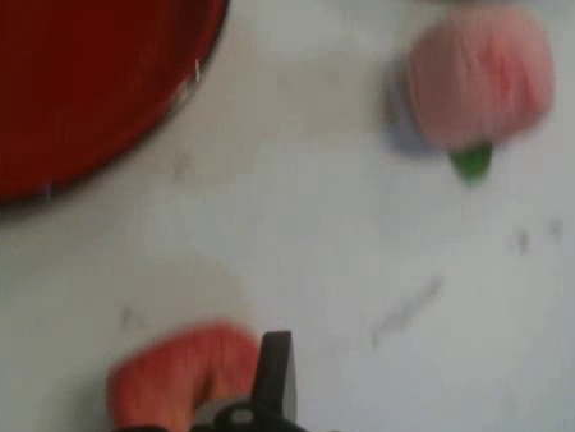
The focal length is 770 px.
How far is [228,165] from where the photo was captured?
0.39 metres

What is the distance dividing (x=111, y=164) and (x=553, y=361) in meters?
0.24

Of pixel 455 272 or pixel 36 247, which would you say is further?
pixel 455 272

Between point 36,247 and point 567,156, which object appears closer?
point 36,247

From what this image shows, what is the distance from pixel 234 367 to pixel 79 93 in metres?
0.15

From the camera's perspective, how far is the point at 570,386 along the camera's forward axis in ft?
1.31

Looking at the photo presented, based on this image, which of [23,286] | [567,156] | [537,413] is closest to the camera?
[23,286]

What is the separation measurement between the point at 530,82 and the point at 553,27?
98mm

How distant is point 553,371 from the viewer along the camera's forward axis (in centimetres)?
39.9

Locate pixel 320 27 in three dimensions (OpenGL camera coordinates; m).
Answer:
(0.018, 0.101, -0.415)

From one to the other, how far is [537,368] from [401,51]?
0.18 meters

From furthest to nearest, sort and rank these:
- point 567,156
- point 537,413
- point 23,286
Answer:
point 567,156 > point 537,413 > point 23,286

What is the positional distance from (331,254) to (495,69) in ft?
0.40

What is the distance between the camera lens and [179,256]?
37.8 cm

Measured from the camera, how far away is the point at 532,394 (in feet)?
1.30

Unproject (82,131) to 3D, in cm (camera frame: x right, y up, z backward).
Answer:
(-9.8, 4.1, -37.6)

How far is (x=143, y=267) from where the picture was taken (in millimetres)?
374

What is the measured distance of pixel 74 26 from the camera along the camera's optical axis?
387mm

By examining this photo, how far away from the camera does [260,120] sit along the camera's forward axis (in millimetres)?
399

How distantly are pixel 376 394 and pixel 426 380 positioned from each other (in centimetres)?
2.7

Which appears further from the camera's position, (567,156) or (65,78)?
(567,156)

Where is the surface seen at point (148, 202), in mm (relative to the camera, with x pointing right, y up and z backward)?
(-68, 7, -381)

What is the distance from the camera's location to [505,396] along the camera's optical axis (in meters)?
0.39
